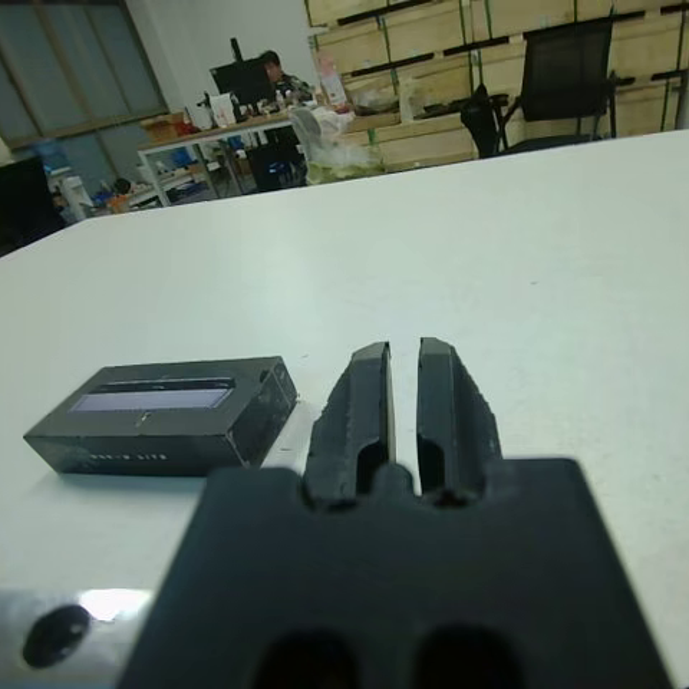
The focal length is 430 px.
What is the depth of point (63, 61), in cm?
367.7
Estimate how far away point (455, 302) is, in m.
0.278
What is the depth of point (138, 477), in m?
0.194
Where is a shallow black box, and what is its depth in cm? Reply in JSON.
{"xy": [197, 416], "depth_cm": 18.5}
